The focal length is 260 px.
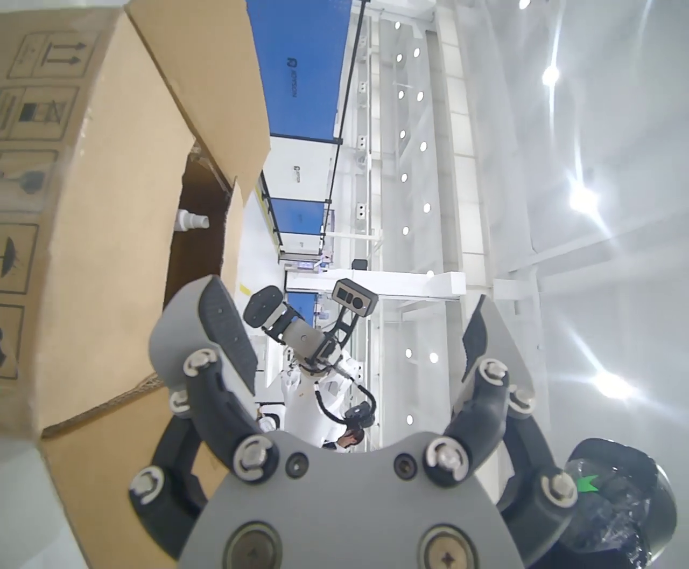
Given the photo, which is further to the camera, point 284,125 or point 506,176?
point 506,176

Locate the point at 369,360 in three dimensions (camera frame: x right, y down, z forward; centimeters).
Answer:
(46.4, 197.5, 662.6)

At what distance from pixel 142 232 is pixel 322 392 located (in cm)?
35.7

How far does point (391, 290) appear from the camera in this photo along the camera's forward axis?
18.317ft

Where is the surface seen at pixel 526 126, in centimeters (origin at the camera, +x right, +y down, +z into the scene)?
(289.6, -262.0, 409.2)

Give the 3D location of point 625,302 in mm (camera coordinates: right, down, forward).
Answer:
(3492, 233, 3053)

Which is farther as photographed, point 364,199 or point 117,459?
point 364,199

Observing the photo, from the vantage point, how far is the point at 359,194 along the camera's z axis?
6.648m

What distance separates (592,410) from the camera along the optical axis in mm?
3356

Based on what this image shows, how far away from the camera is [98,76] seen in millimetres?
120

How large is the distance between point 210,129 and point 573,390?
5121mm

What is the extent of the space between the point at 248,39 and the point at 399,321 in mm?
6659

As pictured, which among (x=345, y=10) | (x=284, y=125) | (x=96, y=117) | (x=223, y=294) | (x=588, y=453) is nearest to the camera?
(x=223, y=294)

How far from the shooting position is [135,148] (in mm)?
158

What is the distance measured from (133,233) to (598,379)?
4923 millimetres

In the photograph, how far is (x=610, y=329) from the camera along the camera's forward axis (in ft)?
10.510

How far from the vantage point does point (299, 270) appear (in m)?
6.429

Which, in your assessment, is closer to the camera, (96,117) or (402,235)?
(96,117)

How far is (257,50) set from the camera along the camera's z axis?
1979 millimetres

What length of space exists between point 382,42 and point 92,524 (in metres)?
9.243

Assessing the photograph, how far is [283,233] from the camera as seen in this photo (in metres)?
5.151

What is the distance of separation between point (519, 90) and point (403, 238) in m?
3.594

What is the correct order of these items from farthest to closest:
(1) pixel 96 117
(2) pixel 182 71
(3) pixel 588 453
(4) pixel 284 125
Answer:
(4) pixel 284 125, (3) pixel 588 453, (2) pixel 182 71, (1) pixel 96 117
